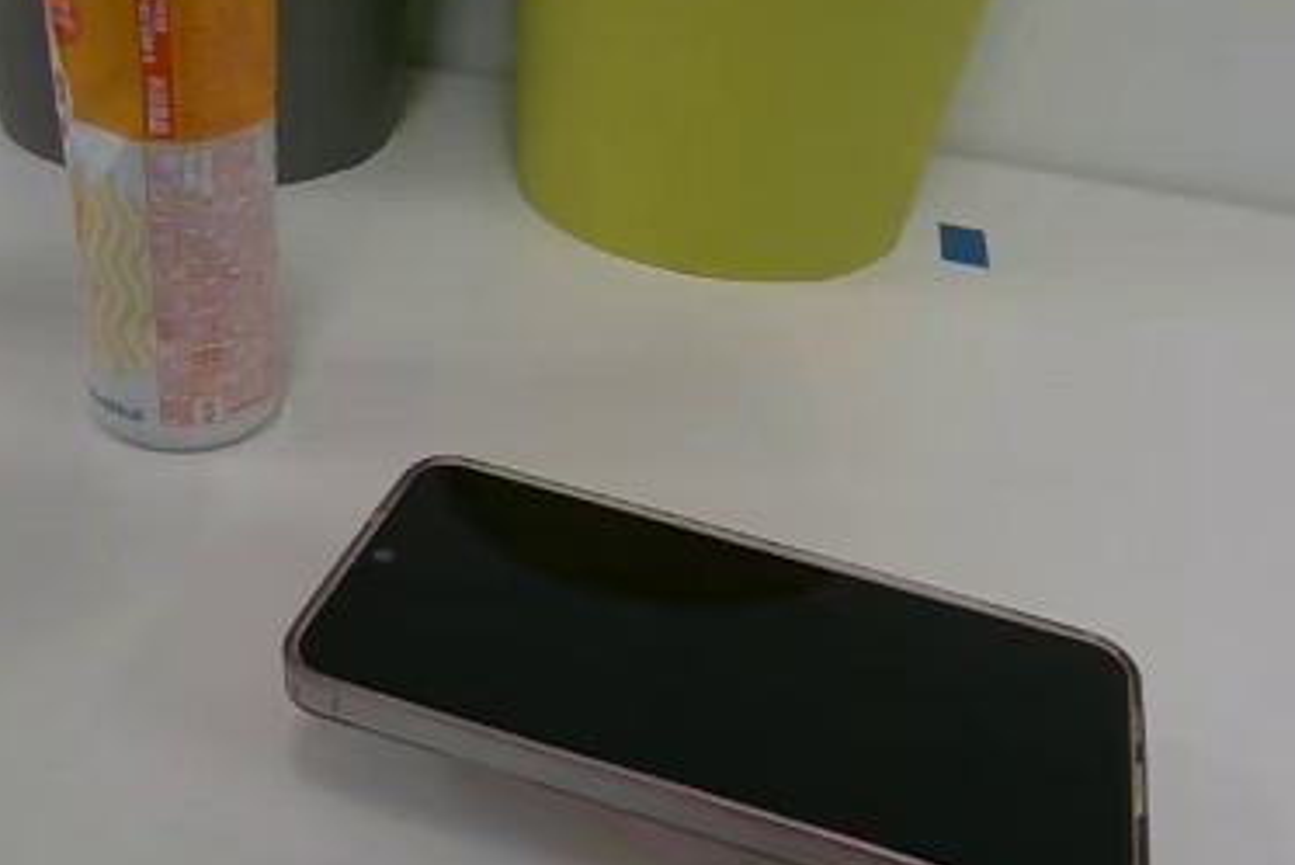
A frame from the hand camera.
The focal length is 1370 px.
Measured in 3D, the distance from the phone seen at (918, 745) to the orange can seen at (164, 26) is 221 mm.
Measured end to end, the phone seen at (918, 745) is approximately 162 mm.
The phone seen at (918, 745) is at a depth of 258 mm.
